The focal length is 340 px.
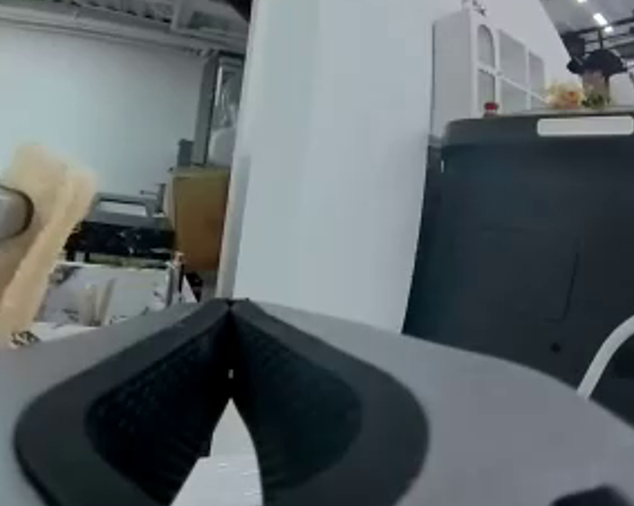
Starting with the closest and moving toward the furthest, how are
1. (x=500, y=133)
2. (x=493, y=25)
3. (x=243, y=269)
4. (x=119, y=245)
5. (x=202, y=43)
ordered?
1. (x=500, y=133)
2. (x=243, y=269)
3. (x=119, y=245)
4. (x=493, y=25)
5. (x=202, y=43)

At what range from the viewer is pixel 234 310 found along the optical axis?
0.109 metres

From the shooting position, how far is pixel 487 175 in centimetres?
55.3

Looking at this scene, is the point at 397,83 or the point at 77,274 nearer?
the point at 397,83

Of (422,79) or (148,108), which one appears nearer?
(422,79)

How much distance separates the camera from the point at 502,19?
192.9 centimetres

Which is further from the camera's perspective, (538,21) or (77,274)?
(538,21)

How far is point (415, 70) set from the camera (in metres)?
0.522

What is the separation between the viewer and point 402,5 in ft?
1.563

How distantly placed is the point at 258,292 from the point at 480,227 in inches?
15.09

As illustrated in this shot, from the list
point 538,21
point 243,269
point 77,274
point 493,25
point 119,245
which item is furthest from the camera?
point 538,21

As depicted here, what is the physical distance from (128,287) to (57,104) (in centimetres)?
339.5

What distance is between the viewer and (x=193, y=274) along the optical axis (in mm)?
1603

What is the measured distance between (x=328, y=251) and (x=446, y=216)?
0.254 m

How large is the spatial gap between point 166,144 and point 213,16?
63.88 inches

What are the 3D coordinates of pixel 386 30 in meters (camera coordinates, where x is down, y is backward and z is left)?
(-0.346, -0.470, -0.130)

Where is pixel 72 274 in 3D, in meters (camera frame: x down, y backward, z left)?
(0.117, -0.926, 0.756)

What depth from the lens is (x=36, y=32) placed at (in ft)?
7.950

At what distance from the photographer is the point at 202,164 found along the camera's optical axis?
86.74 inches

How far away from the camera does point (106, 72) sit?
298.9cm

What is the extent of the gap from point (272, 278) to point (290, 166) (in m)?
0.175

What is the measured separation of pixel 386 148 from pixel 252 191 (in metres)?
0.249

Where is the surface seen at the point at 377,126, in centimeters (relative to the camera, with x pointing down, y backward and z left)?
(-18.9, -50.4, -10.0)
